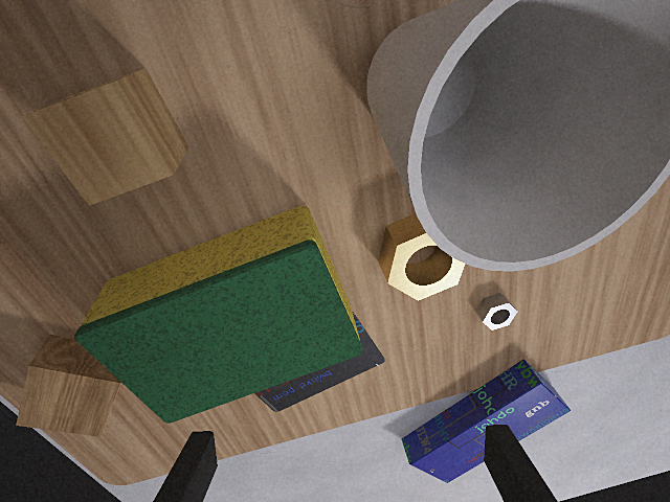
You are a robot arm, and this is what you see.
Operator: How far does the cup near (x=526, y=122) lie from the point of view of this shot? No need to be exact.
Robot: Maybe 14 cm.
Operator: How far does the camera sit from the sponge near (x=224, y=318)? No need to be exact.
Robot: I'd say 16 cm.
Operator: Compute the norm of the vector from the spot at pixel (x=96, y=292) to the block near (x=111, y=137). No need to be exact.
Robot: It's about 10 cm.
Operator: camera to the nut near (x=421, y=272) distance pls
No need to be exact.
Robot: I'd estimate 21 cm.
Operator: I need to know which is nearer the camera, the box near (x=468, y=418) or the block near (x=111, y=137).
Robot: The nearer one is the block.
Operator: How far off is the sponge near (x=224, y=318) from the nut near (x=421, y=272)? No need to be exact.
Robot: Looks like 11 cm.
